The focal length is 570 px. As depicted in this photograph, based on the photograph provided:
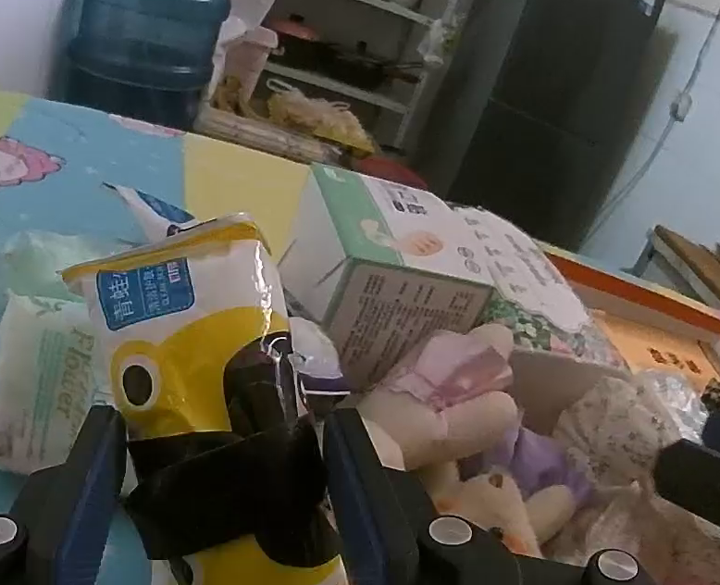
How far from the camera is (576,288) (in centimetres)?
42.2

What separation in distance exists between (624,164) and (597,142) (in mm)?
203

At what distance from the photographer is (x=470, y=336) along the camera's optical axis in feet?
0.649

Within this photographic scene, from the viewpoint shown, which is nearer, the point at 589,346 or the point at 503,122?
the point at 589,346

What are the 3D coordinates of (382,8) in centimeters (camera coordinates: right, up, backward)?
(12.5, 103.1, -192.6)

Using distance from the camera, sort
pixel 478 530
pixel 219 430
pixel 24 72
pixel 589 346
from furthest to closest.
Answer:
pixel 24 72 > pixel 589 346 > pixel 219 430 > pixel 478 530

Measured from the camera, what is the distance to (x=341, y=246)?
8.43 inches

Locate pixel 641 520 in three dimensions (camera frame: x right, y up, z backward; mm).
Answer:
(110, -83, -184)

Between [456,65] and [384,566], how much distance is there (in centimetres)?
234.4

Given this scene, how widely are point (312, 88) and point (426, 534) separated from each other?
2.117 metres

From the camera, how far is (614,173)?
2.169 m

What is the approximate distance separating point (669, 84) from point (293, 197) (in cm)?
217.7

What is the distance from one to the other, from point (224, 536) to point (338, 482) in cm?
2.5

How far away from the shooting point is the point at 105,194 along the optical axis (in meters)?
0.302

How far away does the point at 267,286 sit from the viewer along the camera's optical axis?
12.6 centimetres

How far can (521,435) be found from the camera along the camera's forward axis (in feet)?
0.693

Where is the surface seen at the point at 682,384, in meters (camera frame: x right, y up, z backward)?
(0.206, -0.057, -0.315)

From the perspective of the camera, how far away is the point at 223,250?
0.124 metres

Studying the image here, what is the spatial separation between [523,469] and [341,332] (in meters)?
0.089

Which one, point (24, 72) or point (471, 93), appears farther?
point (471, 93)

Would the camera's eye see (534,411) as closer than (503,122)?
Yes

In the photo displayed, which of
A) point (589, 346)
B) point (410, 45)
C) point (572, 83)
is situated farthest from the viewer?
point (410, 45)

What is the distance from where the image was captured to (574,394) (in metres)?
0.245
